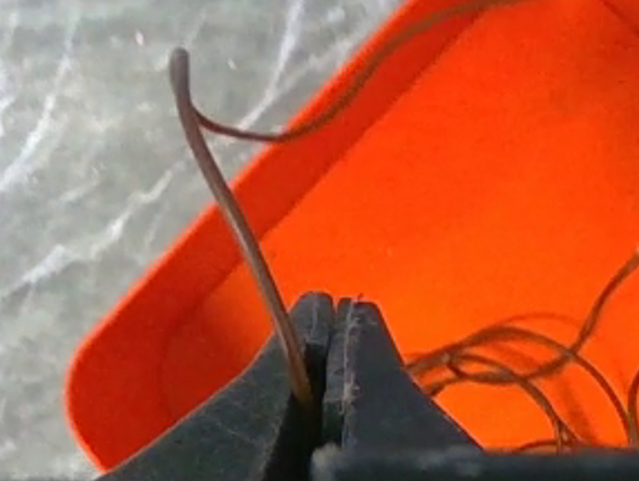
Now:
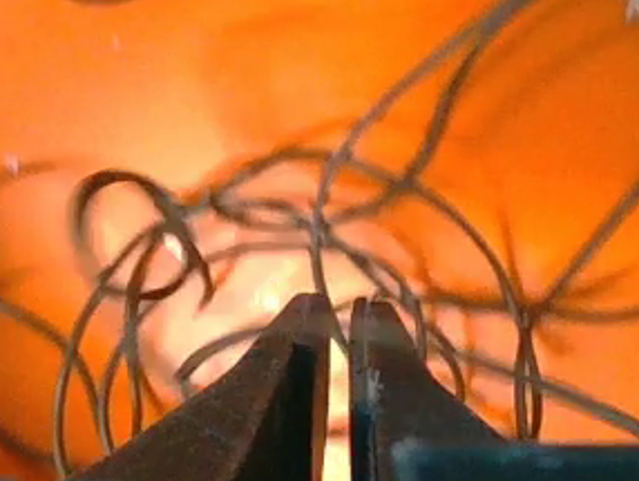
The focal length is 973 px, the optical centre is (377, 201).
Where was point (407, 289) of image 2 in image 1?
[565, 427]
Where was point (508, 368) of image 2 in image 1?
out of view
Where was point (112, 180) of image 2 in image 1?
hidden
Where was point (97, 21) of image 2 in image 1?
[379, 238]
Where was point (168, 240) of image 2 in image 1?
hidden
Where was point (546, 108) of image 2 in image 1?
out of view
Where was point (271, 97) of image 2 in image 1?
[485, 293]
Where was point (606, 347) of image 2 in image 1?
out of view
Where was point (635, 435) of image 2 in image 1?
out of view
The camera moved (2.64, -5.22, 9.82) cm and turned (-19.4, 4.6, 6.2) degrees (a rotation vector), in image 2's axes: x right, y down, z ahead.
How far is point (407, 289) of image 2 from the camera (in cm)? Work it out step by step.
In image 1: (565, 427)
Lens distortion: small
Without the rotation = (565, 427) rotated by (19.4, -4.6, -6.2) degrees = (487, 76)
Disparity in y = 76 − 289 = -213 px
Pixels from centre = 76 − 201 = -125 px
Depth = (focal length × move down − pixels from centre × move ahead) ÷ disparity = (973 × (-5.22) − (-125) × 9.82) ÷ (-213) = (-5079.06 − (-1227.5)) ÷ (-213) = -3851.56 ÷ (-213) = 18.1 cm
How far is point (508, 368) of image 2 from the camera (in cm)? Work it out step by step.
In image 1: out of view, so can't triangulate
Depth ≈ 18.8 cm
